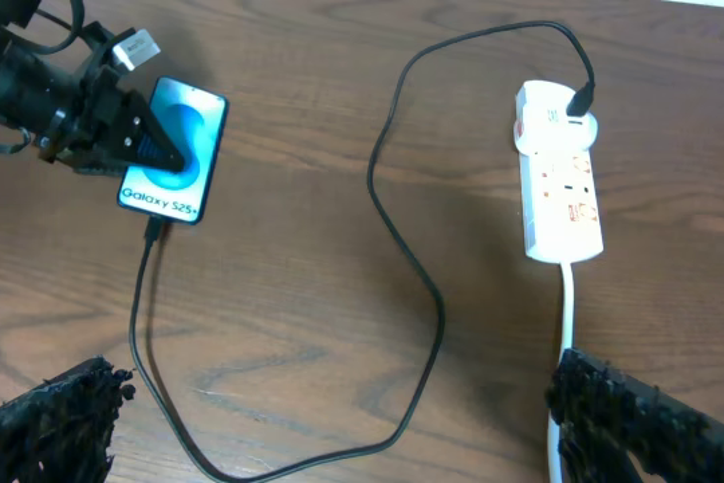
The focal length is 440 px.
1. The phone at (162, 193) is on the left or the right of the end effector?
left
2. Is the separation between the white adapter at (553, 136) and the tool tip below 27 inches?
Yes.
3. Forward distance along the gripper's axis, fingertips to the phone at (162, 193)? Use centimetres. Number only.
31.9
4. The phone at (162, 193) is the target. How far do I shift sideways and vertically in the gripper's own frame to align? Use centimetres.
15.5 to the left, 6.0 down
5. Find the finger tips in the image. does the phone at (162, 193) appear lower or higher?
Higher.
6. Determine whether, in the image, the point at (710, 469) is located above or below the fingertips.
Below.
